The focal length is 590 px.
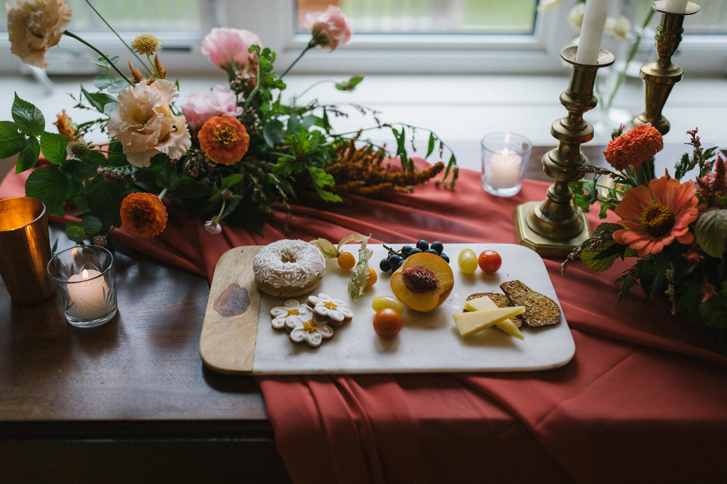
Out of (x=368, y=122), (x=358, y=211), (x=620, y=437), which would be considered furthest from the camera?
(x=368, y=122)

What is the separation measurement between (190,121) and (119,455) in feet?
1.92

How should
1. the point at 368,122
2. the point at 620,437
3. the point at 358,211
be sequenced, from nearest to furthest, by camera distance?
the point at 620,437 → the point at 358,211 → the point at 368,122

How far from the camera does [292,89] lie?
67.8 inches

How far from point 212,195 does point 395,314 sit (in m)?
0.47

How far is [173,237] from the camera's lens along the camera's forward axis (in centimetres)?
106

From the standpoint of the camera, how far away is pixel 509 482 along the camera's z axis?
819 millimetres

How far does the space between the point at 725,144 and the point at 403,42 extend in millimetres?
930

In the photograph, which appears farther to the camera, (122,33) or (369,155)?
(122,33)

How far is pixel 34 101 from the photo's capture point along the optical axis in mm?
1640

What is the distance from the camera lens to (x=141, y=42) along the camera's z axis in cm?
97

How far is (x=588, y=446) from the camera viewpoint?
775 millimetres

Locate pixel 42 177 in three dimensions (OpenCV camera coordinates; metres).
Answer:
(-0.56, -0.11, 1.00)

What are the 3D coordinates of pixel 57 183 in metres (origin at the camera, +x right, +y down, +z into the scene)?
(-0.54, -0.10, 1.02)

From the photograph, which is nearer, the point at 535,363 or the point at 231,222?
the point at 535,363

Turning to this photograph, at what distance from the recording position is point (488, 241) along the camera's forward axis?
3.64 ft

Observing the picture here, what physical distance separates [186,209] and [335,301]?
41 centimetres

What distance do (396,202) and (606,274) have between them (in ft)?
1.39

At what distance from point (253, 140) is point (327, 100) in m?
0.57

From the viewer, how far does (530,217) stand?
1.11 metres

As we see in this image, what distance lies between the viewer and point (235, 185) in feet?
3.66

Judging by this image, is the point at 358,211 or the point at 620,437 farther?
the point at 358,211

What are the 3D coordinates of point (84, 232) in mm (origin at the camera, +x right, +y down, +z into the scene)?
(-481, -16, 999)
